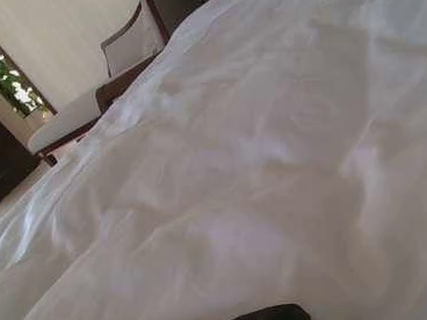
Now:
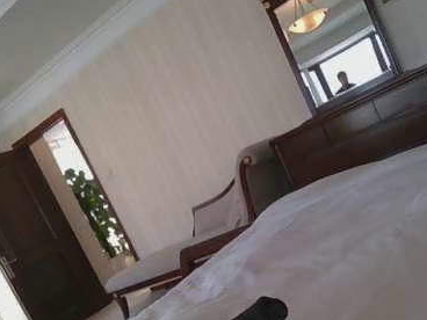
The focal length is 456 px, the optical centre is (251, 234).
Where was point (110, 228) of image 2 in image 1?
[15, 83]
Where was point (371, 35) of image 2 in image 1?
out of view
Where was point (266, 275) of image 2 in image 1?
[184, 92]
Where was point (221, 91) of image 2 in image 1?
out of view
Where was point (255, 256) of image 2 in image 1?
[171, 76]
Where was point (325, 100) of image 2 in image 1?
out of view
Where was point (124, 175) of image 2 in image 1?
[11, 15]
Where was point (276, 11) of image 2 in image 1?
out of view
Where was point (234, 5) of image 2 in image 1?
out of view
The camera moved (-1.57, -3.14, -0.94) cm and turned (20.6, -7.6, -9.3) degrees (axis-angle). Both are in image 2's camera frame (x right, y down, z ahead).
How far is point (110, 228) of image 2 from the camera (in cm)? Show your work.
Match in image 1: (15, 83)
Lens distortion: small
Corrected for the turn = (15, 83) rotated by (-20.6, 7.6, 9.3) degrees = (110, 228)
Disparity in x = 110 − 110 = 0 px, too small to triangulate
Depth ≈ 534.8 cm
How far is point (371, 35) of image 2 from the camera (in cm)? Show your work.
Match in image 1: out of view, so can't triangulate
Depth ≈ 311.6 cm
